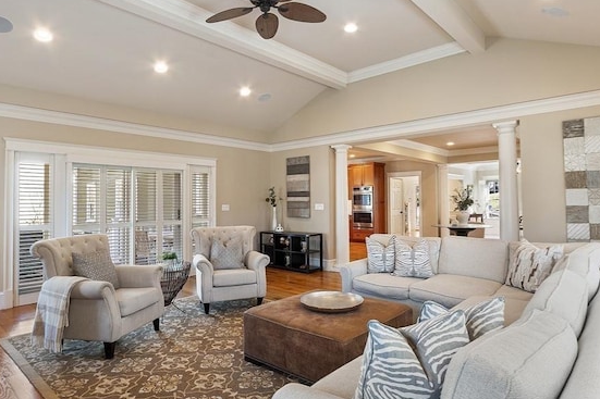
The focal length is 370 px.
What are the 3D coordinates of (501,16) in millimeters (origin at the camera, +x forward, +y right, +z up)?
(3858, 2107, 1913)

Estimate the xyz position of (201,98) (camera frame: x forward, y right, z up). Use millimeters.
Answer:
(5884, -1566, 1617)

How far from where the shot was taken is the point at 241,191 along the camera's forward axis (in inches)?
284

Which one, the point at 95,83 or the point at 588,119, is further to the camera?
the point at 95,83

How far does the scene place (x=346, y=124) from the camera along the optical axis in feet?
20.6

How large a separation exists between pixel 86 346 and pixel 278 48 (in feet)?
13.3

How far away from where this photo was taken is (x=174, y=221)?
245 inches

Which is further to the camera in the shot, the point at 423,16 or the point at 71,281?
the point at 423,16

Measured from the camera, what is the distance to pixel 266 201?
25.0 feet

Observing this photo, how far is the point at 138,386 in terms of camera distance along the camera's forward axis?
2.59 metres

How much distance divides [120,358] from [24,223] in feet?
9.29

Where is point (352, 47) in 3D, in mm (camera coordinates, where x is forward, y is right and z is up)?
(5018, 710, 2074)

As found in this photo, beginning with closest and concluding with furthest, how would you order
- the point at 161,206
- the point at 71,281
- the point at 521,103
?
1. the point at 71,281
2. the point at 521,103
3. the point at 161,206

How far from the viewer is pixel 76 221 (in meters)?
5.12

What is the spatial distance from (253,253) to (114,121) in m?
3.00

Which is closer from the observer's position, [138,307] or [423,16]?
[138,307]

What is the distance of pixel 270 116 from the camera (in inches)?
275

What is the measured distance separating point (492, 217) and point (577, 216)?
30.0 ft

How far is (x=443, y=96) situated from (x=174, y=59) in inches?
145

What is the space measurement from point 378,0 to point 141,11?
93.9 inches

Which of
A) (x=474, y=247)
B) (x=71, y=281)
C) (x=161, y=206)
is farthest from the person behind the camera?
(x=161, y=206)

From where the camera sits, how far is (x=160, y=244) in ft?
19.8

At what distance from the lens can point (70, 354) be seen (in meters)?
3.12
